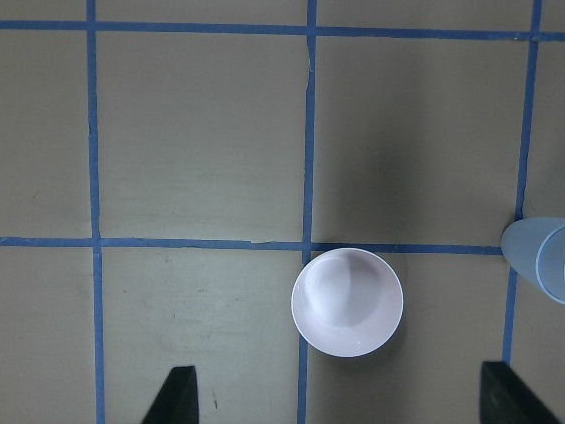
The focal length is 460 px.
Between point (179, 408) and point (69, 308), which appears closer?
point (179, 408)

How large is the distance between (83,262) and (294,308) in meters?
0.248

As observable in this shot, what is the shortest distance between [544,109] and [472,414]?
14.33 inches

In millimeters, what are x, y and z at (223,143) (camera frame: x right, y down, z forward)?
(-66, -76, 519)

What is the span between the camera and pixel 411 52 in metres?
0.500

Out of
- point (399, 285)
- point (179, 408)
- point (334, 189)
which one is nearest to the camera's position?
point (179, 408)

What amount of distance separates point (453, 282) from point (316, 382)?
7.82 inches

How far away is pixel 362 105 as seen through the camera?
509 mm

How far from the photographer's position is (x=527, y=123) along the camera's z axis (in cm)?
50.5

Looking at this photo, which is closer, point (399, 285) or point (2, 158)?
point (399, 285)

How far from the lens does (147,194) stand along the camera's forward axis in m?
0.529

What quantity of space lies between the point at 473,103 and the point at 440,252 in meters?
0.170

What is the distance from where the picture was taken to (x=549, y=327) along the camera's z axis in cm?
53.1

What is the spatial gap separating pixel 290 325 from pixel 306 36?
1.070 feet

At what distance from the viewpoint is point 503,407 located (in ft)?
0.418

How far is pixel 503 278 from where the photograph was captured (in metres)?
0.527

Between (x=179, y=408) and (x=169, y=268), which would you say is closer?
(x=179, y=408)

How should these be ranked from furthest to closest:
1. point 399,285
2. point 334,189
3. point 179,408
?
1. point 334,189
2. point 399,285
3. point 179,408

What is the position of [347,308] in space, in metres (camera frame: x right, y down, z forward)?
(0.075, 0.112, 0.534)

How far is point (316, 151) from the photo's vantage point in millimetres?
517

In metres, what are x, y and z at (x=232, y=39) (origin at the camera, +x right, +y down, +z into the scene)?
(-0.054, -0.188, 0.505)

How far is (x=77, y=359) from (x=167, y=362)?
0.106 meters

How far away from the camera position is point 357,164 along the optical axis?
0.517 m
